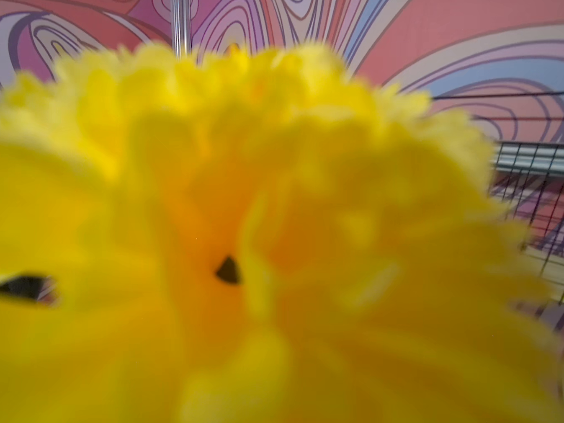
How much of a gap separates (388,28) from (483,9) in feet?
0.351

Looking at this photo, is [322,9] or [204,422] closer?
[204,422]

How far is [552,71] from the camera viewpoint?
37.6 centimetres

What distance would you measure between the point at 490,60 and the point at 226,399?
1.570 feet

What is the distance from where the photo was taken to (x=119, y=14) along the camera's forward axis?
0.559m

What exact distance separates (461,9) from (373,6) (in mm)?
113

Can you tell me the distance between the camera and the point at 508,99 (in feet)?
1.311

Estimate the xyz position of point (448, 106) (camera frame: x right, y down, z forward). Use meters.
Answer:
(0.216, -0.132, 0.435)

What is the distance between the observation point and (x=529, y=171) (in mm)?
379

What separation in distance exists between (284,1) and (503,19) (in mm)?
331

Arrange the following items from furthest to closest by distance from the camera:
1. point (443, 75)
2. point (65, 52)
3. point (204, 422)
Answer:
point (65, 52) > point (443, 75) > point (204, 422)

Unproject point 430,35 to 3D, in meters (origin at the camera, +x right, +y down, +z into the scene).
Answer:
(0.194, -0.223, 0.433)

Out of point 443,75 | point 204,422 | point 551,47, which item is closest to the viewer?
point 204,422

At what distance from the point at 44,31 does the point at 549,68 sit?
759 millimetres

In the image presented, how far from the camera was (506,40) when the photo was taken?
0.393 m

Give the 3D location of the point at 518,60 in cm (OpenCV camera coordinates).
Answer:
(26.5, -16.3, 38.9)

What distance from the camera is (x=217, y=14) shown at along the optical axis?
63.0cm

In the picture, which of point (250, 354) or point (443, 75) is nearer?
point (250, 354)

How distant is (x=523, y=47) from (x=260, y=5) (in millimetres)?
418

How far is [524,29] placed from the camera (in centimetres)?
38.3

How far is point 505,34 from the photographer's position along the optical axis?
39.3cm

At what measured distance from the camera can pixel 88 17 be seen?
0.511 metres
